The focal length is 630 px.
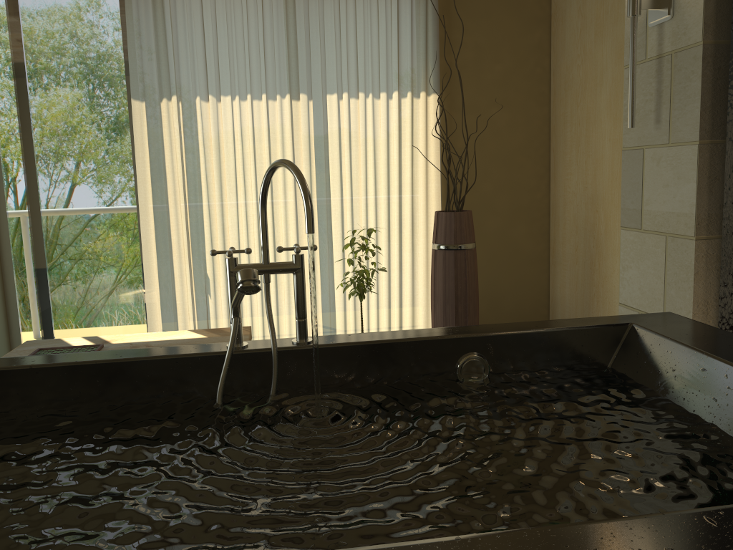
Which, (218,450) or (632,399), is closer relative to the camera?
(218,450)

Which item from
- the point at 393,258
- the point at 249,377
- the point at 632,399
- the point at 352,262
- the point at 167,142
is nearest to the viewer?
the point at 632,399

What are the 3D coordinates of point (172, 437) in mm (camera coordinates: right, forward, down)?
(-407, 1334, 363)

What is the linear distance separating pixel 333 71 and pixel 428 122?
62 cm

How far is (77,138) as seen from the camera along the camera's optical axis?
367 centimetres

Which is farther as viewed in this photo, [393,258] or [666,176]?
[393,258]

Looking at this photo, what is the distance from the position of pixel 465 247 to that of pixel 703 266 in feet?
3.84

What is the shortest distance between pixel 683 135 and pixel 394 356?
4.23 ft

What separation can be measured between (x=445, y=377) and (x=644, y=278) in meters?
1.15

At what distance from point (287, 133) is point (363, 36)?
70 centimetres

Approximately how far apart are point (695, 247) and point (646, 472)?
1.22m

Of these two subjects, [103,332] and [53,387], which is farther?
[103,332]

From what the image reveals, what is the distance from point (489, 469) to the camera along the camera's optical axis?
44.5 inches

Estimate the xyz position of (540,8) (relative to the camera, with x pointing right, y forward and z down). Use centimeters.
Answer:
(103, 377, -152)

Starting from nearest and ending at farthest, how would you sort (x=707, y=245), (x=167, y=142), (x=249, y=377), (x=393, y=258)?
(x=249, y=377) → (x=707, y=245) → (x=167, y=142) → (x=393, y=258)

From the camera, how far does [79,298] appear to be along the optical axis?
3789 mm

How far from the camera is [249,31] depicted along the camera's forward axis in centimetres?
352

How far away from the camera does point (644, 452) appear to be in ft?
3.88

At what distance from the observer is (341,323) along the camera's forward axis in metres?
3.84

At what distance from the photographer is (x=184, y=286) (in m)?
3.66

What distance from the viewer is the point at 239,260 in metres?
3.69

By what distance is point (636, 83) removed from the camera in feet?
7.76

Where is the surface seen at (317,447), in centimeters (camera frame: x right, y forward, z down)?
(-10, 127, 36)
